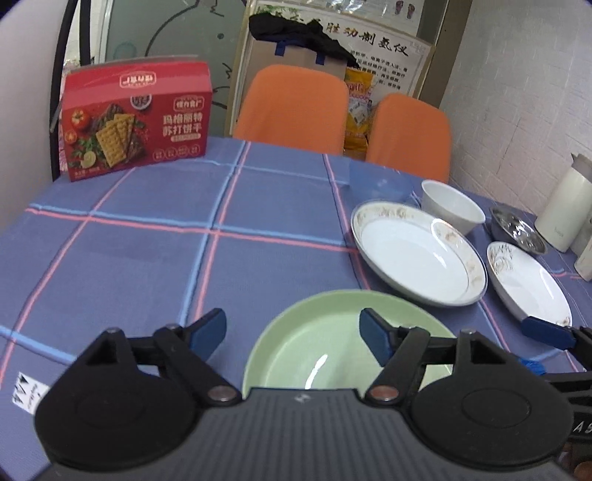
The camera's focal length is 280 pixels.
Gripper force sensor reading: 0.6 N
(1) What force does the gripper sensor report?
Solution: 0.6 N
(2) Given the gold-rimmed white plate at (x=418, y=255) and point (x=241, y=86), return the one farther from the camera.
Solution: point (x=241, y=86)
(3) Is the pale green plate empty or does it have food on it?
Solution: The pale green plate is empty.
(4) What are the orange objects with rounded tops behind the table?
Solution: Chairs
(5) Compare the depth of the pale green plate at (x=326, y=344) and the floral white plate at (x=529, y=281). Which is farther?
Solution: floral white plate
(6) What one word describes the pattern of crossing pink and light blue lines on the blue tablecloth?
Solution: Plaid
